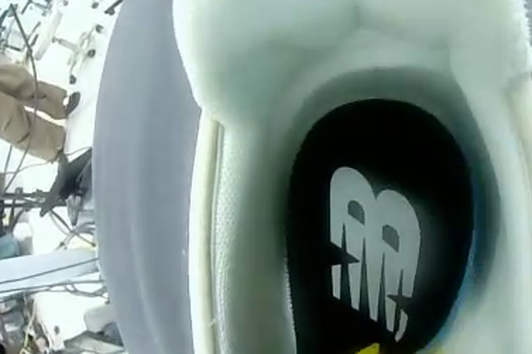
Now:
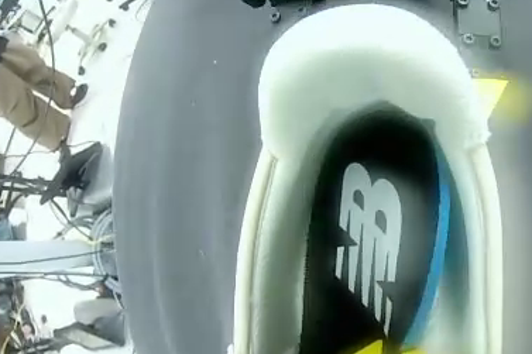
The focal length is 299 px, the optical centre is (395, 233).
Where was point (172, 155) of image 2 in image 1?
[150, 150]
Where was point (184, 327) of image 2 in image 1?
[176, 337]
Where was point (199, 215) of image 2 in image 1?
[180, 212]
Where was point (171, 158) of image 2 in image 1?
[148, 153]
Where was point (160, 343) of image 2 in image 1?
out of view
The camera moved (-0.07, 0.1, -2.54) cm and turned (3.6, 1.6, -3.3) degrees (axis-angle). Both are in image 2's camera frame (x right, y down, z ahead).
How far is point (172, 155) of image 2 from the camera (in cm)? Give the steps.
Match in image 1: (150, 150)
Lens distortion: too large to triangulate
Depth by eye ≈ 15.6 cm
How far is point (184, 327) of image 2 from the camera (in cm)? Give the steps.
Match in image 1: (176, 337)
Lens distortion: too large to triangulate
Depth by eye ≈ 15.6 cm
